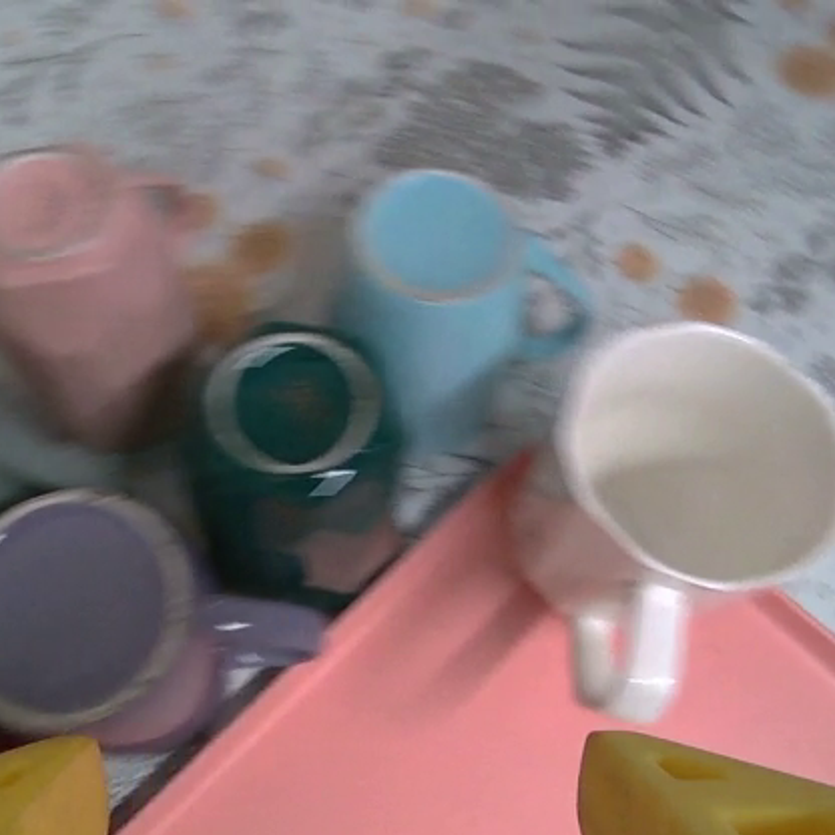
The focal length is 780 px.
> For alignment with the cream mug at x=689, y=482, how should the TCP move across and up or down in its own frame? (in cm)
12.6 cm right and 4.9 cm down.
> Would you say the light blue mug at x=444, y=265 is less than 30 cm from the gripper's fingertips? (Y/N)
Y.
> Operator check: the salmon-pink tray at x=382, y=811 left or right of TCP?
Right.
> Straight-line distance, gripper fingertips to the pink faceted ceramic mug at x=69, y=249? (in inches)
8.3 in.
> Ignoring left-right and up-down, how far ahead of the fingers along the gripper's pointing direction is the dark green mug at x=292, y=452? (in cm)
13.7 cm.
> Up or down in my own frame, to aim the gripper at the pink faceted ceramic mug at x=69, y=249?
Up.
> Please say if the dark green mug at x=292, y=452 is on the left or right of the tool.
Left.
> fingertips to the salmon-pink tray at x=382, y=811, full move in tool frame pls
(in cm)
1.8 cm right, 16.5 cm down and 13.8 cm forward.
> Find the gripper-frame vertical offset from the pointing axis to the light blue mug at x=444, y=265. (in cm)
2.3 cm up.
